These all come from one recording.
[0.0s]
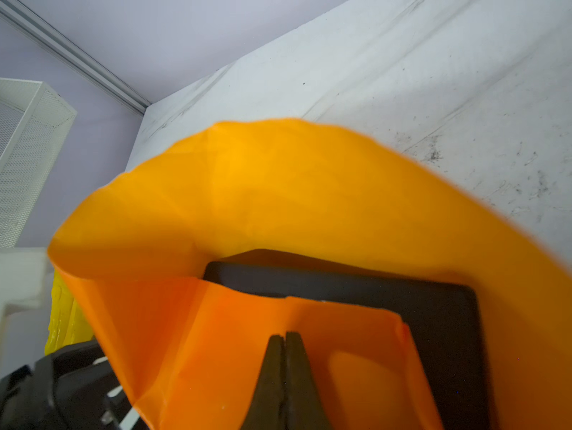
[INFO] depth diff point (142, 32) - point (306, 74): 11.3 centimeters
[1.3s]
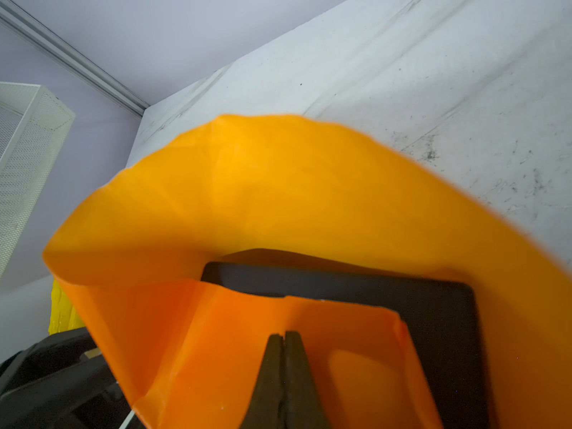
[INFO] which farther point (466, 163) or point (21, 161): point (21, 161)
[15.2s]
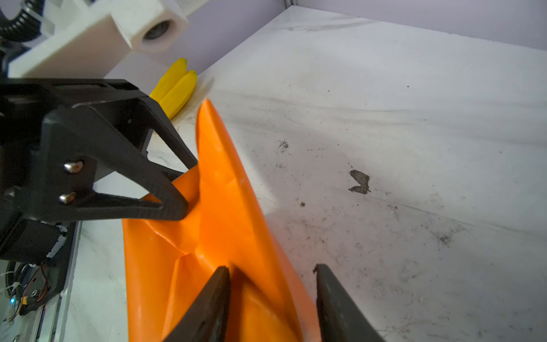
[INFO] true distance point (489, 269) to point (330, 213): 13.0 centimeters
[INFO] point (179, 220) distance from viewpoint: 12.9 centimeters
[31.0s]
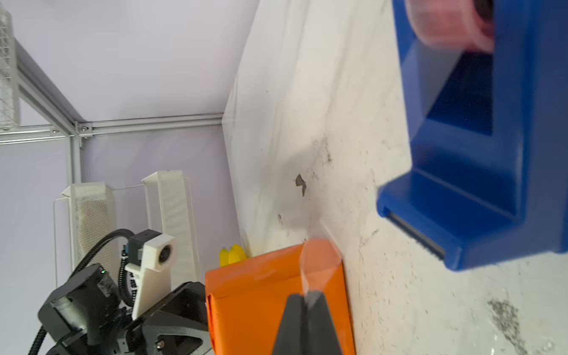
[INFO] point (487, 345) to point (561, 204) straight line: 10.5 centimeters
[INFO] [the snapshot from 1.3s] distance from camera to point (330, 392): 8.5 centimeters
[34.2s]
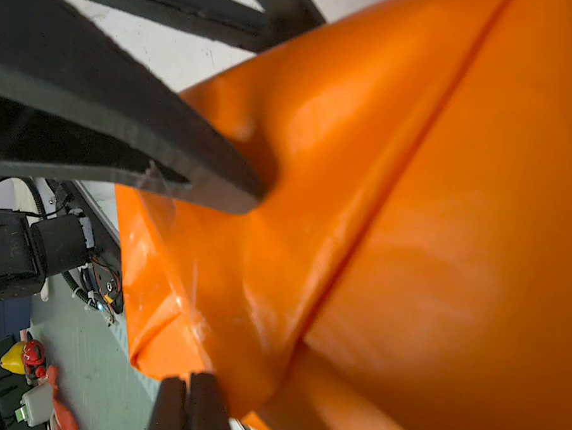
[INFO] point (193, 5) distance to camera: 11.2 centimeters
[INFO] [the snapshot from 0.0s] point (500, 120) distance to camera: 20.1 centimeters
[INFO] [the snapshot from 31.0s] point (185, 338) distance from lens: 35.1 centimeters
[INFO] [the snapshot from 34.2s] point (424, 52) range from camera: 6.2 centimeters
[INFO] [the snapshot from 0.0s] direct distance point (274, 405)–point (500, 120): 25.8 centimeters
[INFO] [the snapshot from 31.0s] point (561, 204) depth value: 9.6 centimeters
